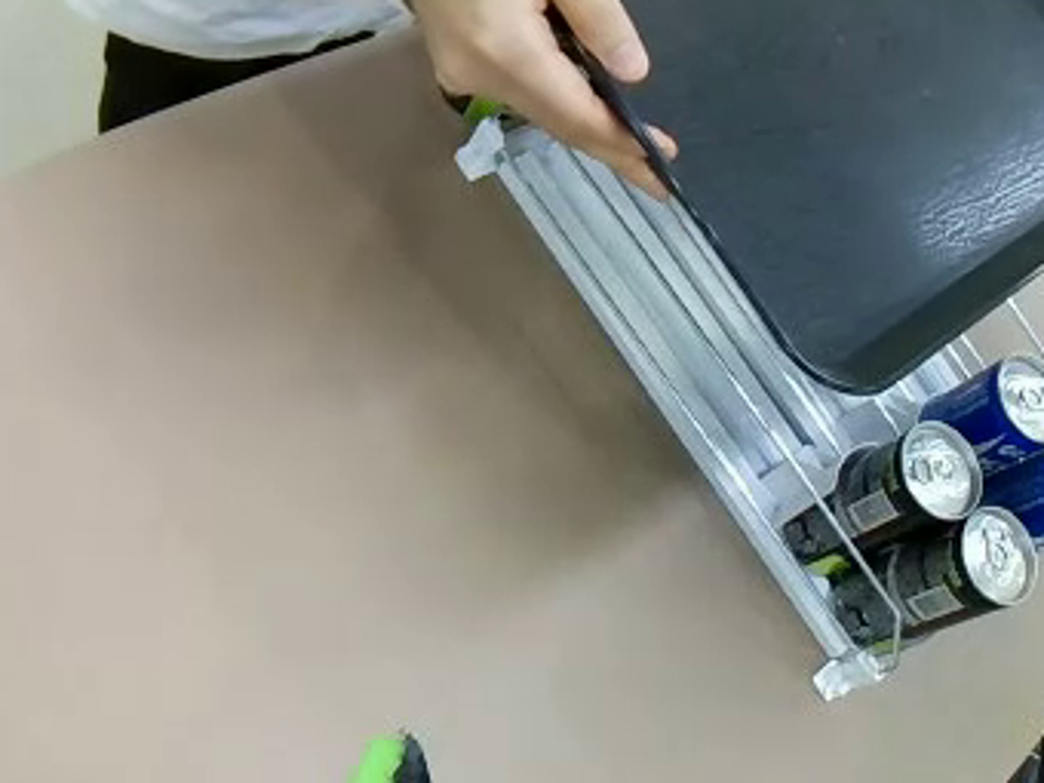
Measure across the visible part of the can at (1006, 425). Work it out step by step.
Actual size ≈ 5.0 cm
Edges: (978, 376), (1025, 459)
Size in the image = √((1025 - 978)² + (459 - 376)²) = 95 px
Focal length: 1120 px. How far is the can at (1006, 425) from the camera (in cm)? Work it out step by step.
Distance from the camera = focal length × actual size / size in the image = 1120 × 5.0 / 95 = 58.9 cm
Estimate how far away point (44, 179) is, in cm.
50.8
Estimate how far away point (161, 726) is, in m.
0.453
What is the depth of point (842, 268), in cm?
46.8
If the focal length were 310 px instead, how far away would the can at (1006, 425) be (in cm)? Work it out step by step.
Distance from the camera = focal length × actual size / size in the image = 310 × 5.0 / 95 = 16.3 cm
